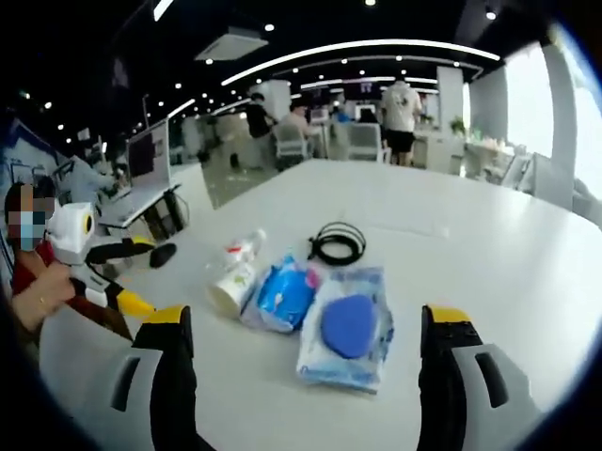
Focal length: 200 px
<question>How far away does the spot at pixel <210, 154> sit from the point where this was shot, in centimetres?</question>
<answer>About 447.8 centimetres</answer>
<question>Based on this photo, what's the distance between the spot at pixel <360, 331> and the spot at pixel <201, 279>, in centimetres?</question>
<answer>About 33.1 centimetres</answer>
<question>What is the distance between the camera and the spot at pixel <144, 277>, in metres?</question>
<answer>About 0.383 metres</answer>
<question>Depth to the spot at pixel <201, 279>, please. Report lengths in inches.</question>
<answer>About 14.9 inches</answer>
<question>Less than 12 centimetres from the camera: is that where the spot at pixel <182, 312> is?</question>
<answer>Yes</answer>
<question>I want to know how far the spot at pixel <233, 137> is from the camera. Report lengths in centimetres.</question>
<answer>About 437.8 centimetres</answer>
